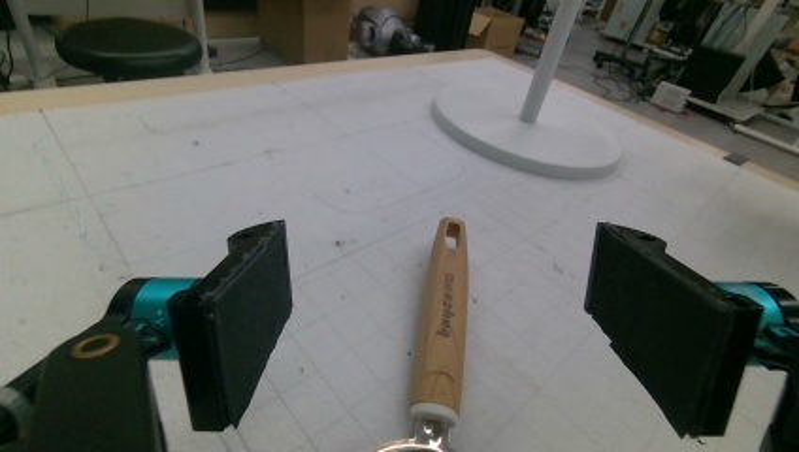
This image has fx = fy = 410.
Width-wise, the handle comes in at 21 millimeters.
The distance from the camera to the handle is 191 millimeters.
